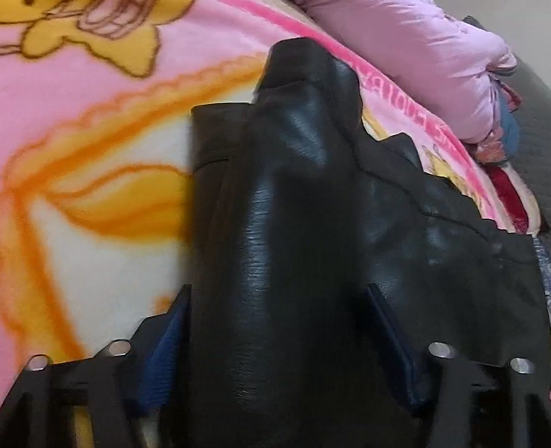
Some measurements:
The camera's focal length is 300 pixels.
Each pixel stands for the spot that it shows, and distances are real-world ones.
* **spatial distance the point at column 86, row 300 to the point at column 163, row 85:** 15.1 centimetres
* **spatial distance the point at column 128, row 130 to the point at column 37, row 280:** 9.6 centimetres
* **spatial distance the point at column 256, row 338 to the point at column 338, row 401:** 4.0 centimetres
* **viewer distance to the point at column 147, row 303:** 10.8 centimetres
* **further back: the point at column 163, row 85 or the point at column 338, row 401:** The point at column 163, row 85
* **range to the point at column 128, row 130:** 14.5 centimetres
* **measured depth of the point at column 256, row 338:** 8.2 centimetres
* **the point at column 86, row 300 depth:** 9.3 centimetres
